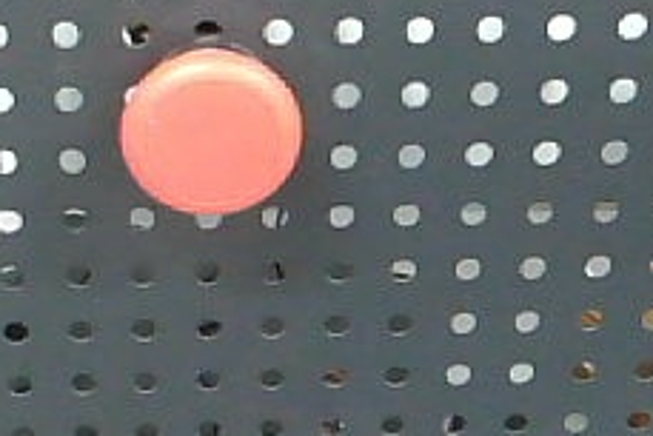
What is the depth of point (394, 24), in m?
0.311
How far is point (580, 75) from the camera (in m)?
0.318
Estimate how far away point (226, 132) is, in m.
0.297
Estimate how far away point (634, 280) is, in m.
0.344
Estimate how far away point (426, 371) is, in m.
0.353
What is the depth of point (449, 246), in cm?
33.6
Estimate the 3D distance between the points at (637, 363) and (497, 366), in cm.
3.7
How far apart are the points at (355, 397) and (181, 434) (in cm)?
4.6
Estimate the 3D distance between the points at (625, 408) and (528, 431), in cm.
2.5
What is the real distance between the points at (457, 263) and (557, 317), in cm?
3.1
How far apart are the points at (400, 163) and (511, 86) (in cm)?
3.1
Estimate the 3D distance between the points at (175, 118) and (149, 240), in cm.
5.0
